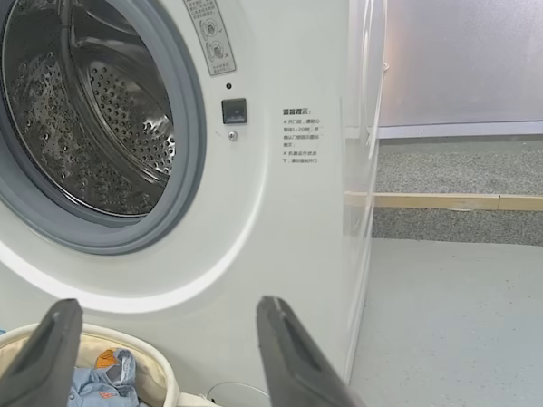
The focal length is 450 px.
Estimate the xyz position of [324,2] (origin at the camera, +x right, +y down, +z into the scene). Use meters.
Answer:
(0.033, -0.135, 0.329)

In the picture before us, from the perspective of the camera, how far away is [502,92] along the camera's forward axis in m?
1.152

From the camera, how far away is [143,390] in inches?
19.10

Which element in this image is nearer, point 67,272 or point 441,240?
point 67,272

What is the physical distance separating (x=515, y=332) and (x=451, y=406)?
0.193 m

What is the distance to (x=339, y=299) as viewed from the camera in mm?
425

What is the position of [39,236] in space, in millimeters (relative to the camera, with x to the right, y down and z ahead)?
(-291, 39, 520)

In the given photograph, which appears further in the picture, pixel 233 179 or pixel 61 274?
pixel 61 274

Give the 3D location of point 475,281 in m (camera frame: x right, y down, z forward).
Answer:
(0.354, 0.142, 0.879)

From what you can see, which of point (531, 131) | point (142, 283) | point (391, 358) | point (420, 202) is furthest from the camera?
point (531, 131)

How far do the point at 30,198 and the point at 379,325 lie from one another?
581 mm

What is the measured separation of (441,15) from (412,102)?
190 millimetres

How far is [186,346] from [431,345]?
415mm

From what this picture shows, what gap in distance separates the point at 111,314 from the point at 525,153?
963 mm

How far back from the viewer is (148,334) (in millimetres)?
515

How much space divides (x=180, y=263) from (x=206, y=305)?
0.176 feet

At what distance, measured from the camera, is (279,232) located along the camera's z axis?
410mm

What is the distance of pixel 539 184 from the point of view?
3.218 ft

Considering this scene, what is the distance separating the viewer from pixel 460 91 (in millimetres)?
1161

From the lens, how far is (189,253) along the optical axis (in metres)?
0.468

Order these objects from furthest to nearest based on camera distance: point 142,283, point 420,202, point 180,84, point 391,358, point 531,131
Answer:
point 531,131 → point 420,202 → point 391,358 → point 142,283 → point 180,84

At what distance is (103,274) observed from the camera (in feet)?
1.699

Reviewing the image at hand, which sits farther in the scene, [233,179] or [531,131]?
[531,131]
